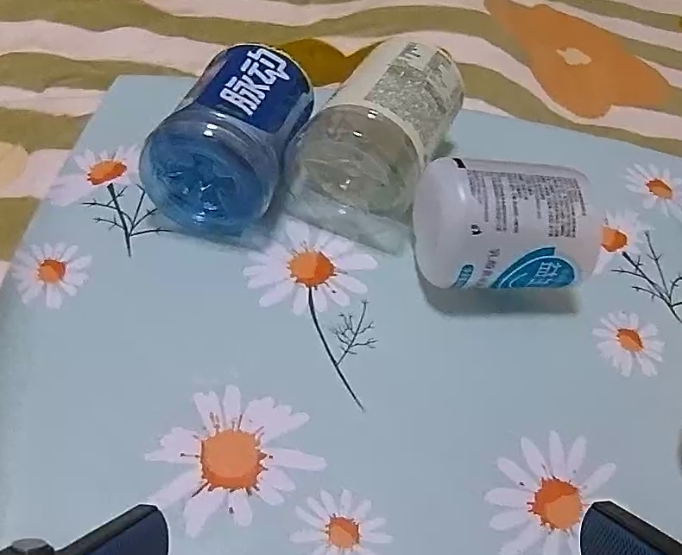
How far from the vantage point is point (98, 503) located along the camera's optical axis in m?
0.219

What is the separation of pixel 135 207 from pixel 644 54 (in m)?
0.857

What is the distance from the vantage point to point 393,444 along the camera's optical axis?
250 millimetres

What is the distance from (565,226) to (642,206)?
0.436ft

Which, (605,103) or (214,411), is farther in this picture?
(605,103)

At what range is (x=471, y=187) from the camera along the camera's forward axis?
26.6 cm

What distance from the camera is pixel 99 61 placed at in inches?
28.71

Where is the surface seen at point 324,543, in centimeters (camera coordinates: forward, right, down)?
(22.1, -0.7, 9.6)

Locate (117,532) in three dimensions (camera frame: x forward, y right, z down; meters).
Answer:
(0.115, -0.045, 0.049)

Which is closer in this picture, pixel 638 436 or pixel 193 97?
pixel 638 436

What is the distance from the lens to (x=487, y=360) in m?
0.280

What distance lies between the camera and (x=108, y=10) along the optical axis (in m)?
0.781

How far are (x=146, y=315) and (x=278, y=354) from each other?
0.063 metres

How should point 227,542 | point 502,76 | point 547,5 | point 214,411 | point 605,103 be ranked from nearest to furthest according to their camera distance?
point 227,542 → point 214,411 → point 502,76 → point 605,103 → point 547,5

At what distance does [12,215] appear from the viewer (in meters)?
0.555

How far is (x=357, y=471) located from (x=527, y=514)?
70 mm

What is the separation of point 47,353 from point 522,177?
0.220 meters

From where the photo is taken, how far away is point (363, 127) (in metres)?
0.292

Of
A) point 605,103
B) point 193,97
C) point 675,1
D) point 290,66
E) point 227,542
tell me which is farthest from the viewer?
point 675,1

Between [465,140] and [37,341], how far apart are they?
0.266 metres

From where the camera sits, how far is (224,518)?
8.77 inches

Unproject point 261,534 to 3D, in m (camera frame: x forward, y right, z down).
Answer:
(0.220, -0.030, 0.092)

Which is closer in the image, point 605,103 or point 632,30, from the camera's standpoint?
point 605,103
